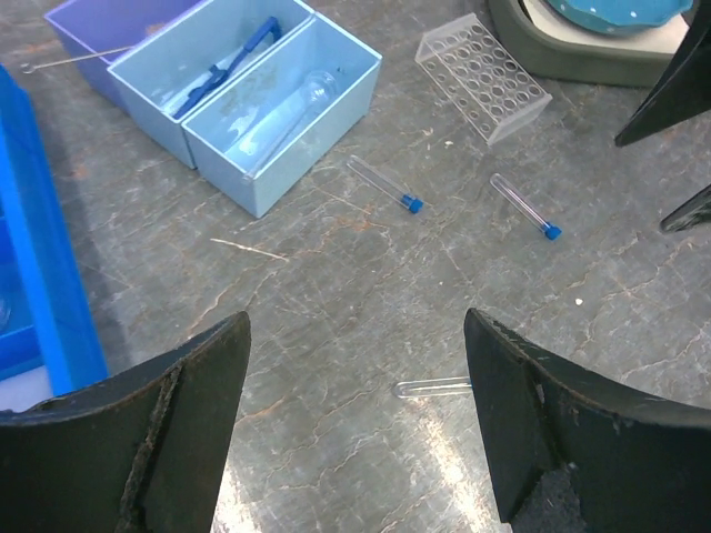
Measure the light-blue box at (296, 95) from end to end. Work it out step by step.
Actual span ≈ 17.9 cm
Edge pixels: (211, 181), (355, 37)
Span in pixels = √((355 − 211)² + (181 − 37)²) = 204 px
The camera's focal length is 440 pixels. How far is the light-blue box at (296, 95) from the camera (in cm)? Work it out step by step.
Distance from the camera = focal length × actual span ÷ span in pixels = 440 × 17.9 ÷ 204 = 38.6 cm
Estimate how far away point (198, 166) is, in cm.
37.9
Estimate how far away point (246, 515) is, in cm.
31.0
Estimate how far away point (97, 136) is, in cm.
39.6
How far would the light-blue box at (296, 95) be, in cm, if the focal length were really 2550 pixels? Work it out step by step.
Distance from the camera = focal length × actual span ÷ span in pixels = 2550 × 17.9 ÷ 204 = 223.8 cm
